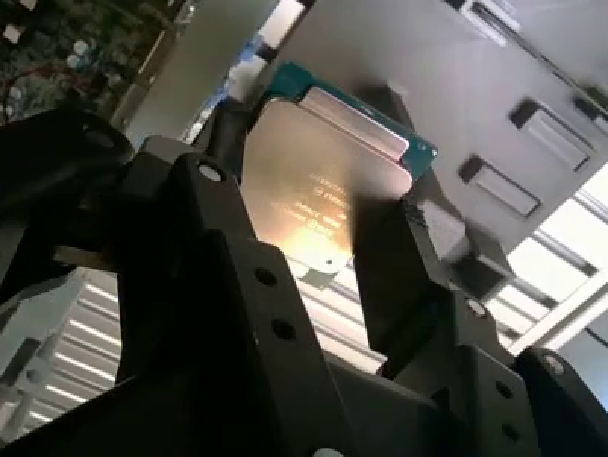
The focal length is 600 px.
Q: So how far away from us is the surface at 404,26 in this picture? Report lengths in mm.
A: 339 millimetres.
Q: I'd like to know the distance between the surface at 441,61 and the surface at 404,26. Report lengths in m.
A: 0.03 metres.
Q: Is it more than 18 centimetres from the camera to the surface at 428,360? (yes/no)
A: No.
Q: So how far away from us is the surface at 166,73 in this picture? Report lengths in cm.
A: 18 centimetres.
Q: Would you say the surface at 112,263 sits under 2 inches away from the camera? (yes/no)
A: No.
